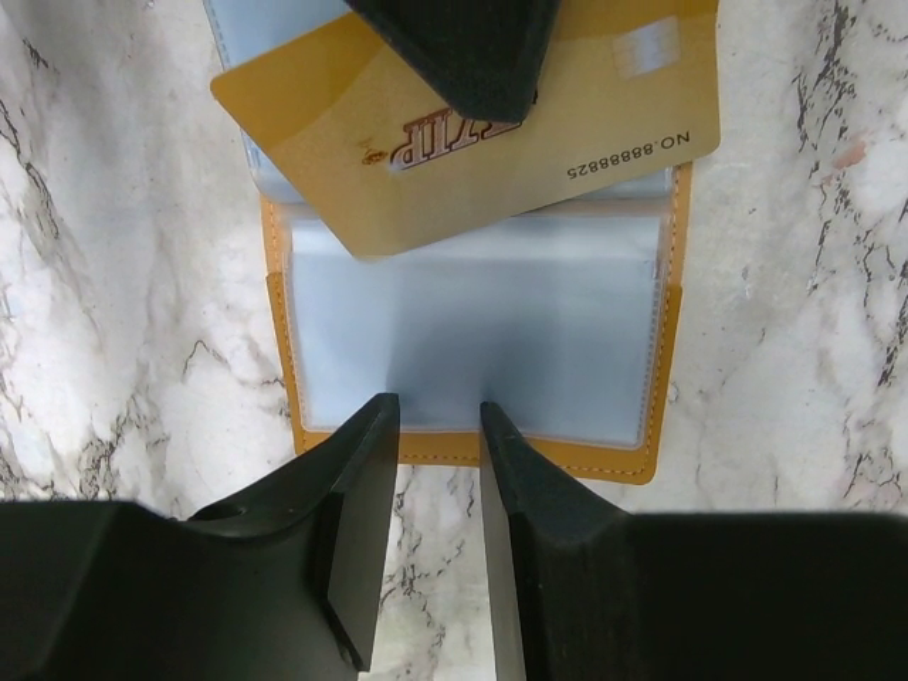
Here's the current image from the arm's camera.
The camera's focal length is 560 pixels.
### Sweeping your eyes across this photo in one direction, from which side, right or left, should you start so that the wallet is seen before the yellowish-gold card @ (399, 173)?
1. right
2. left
1.

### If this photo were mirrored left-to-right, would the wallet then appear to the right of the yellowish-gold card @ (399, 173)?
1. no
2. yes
1.

